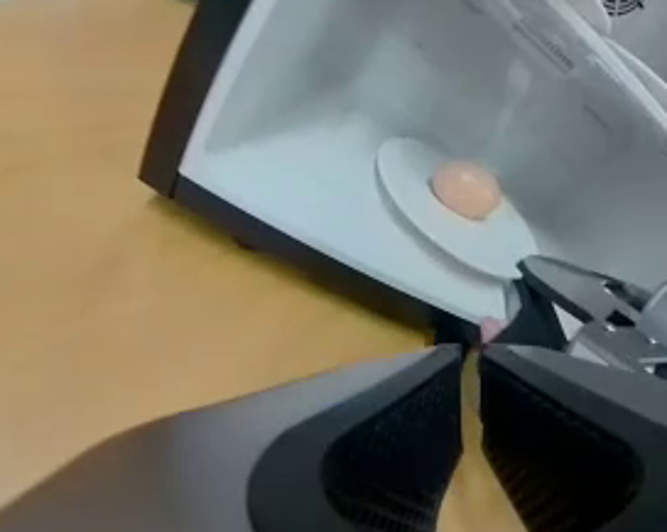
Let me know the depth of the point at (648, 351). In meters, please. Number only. 0.130
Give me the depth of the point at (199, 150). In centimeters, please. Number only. 19.2
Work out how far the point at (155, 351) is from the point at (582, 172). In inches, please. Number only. 16.7
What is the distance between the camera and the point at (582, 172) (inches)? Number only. 13.7
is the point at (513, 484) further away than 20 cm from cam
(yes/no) no
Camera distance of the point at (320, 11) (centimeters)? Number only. 19.5
